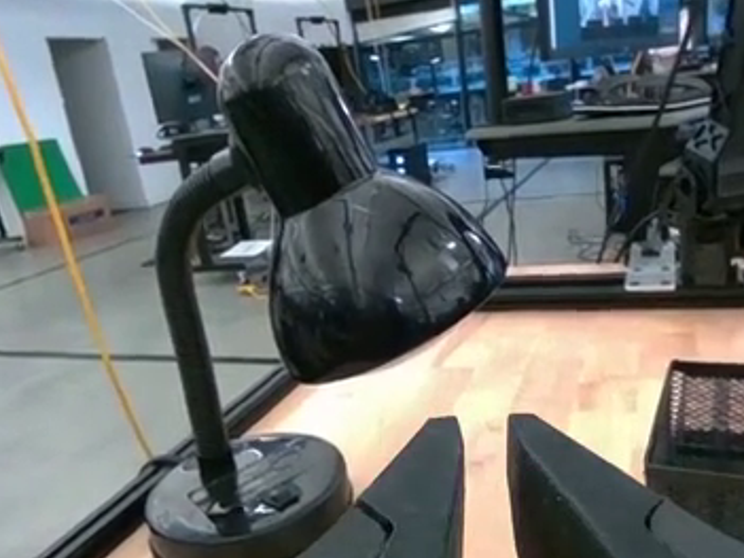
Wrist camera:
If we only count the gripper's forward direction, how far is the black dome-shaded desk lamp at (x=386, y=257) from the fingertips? The black dome-shaded desk lamp at (x=386, y=257) is 0.219 metres ahead.
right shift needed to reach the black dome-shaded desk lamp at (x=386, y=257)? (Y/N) N.
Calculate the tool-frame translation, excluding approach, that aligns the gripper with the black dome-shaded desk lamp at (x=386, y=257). To line the gripper up with the black dome-shaded desk lamp at (x=386, y=257) in its own frame, it should move 0.023 metres to the left and 0.029 metres down.
